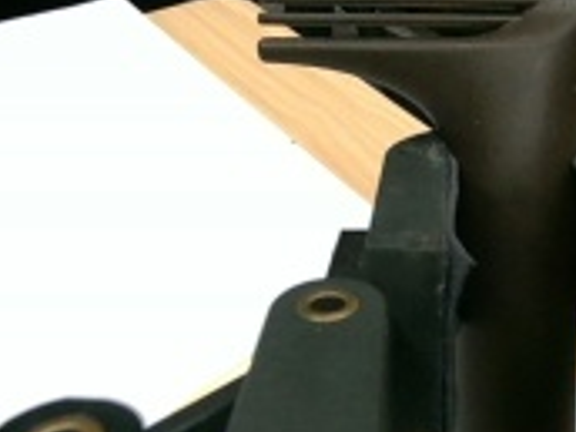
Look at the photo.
Q1. please estimate depth for point (138, 169)
(in cm)
A1. 41.3 cm

Q2. please estimate depth for point (550, 125)
(in cm)
A2. 8.9 cm

Q3. please estimate depth for point (333, 329)
(in cm)
A3. 6.9 cm

Q4. please estimate depth for point (547, 51)
(in cm)
A4. 8.7 cm

